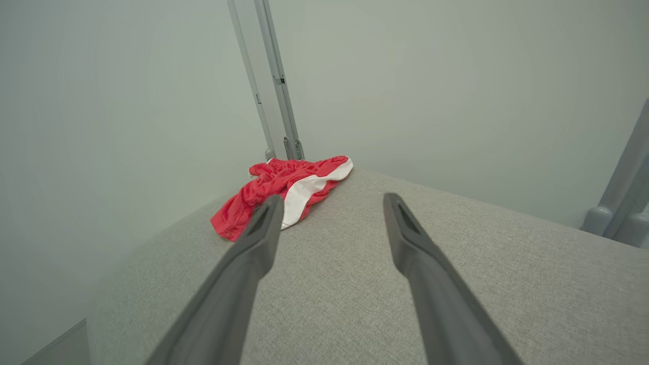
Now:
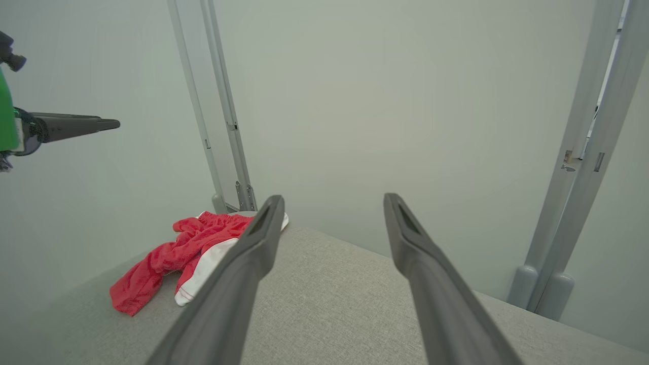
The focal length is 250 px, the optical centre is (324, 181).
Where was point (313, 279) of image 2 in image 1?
hidden
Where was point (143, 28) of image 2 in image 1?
out of view
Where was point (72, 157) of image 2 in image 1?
[145, 113]
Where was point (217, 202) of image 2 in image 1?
[269, 156]
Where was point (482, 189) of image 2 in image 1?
[559, 127]
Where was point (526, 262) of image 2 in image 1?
[600, 204]
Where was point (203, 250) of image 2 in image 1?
[288, 185]
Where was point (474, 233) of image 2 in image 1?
[544, 175]
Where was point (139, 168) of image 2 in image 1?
[201, 123]
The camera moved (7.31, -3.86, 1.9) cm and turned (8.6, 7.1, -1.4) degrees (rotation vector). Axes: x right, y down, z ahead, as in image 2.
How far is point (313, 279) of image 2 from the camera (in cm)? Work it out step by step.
Match in image 1: hidden, so can't triangulate
Estimated depth ≈ 36.3 cm
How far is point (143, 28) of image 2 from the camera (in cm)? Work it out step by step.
Match in image 1: out of view, so can't triangulate
Estimated depth ≈ 68.6 cm
